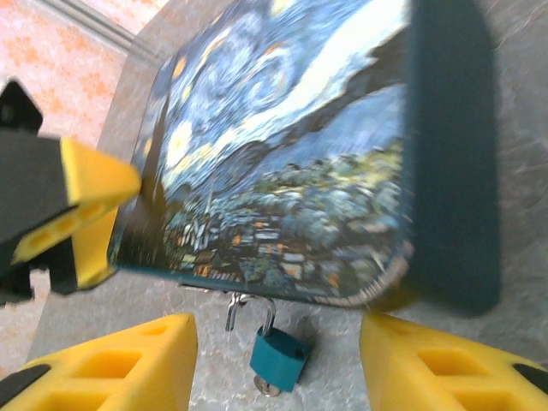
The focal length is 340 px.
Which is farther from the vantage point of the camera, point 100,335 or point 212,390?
point 100,335

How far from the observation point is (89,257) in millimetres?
217

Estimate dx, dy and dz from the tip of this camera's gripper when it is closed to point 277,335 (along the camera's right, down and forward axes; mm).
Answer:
(0, 26, 62)

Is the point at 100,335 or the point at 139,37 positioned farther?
the point at 139,37

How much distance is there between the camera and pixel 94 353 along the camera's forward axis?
2.76 inches

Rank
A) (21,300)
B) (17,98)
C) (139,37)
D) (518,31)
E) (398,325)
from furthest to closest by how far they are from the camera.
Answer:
(139,37), (17,98), (21,300), (518,31), (398,325)

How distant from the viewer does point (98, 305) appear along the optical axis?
15.21 inches

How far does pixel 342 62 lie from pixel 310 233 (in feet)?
0.157

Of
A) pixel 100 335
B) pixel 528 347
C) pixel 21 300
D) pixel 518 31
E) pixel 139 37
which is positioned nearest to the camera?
pixel 528 347

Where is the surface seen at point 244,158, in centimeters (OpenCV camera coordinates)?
(-1.1, -1.5, 11.3)

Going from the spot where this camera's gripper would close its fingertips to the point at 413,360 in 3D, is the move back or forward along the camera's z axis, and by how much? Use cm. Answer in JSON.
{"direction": "back", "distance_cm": 2.7}

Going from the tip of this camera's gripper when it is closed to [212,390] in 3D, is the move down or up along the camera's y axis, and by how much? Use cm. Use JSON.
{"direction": "down", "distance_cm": 7.8}

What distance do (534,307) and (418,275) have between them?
0.068 m

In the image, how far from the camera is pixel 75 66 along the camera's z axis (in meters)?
0.668

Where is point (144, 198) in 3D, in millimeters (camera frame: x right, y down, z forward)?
(-67, -2, 168)

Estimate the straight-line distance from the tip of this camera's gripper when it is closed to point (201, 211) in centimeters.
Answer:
5.1

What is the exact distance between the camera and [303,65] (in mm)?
104

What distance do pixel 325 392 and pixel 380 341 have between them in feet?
0.287

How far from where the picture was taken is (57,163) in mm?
149

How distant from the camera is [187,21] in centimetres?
45.2

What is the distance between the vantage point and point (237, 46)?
0.461ft

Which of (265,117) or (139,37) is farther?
(139,37)

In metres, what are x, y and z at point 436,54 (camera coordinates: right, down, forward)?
(0.039, -0.036, 0.081)

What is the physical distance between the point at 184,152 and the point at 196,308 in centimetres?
13.4

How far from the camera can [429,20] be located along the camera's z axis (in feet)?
0.263

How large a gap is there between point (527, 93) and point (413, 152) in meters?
0.091
